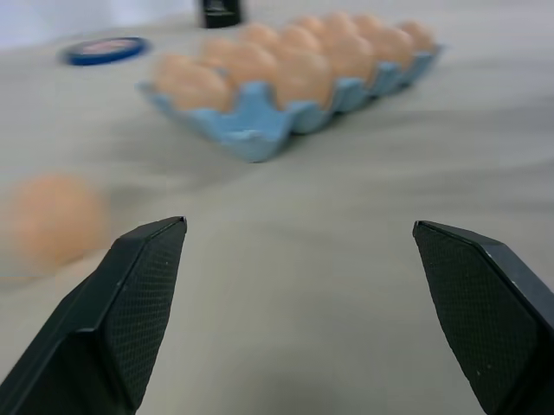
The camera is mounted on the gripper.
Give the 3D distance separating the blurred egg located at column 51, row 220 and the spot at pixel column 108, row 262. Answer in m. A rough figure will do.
~0.10 m

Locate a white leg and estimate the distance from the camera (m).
I can't spot any white leg.

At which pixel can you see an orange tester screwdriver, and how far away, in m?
I don't see an orange tester screwdriver.

